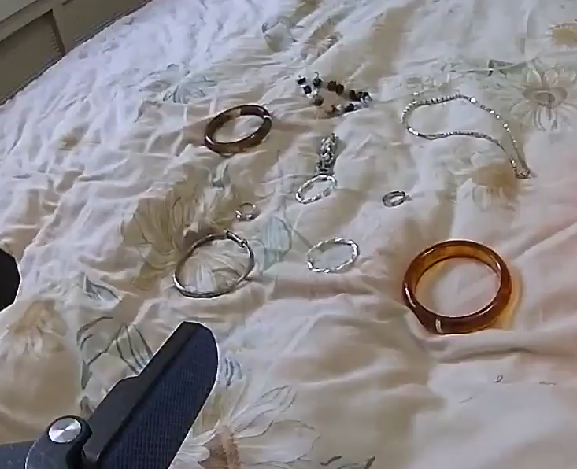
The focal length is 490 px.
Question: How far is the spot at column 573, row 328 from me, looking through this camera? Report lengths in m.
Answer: About 0.265 metres from the camera.

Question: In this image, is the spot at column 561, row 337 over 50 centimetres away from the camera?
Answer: no

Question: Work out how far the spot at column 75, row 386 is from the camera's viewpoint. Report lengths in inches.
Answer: It's 12.1 inches away.

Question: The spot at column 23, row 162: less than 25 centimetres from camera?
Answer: no

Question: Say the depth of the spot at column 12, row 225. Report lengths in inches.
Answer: The depth is 19.7 inches.

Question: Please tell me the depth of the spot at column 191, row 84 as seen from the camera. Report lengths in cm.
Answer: Its depth is about 63.1 centimetres.

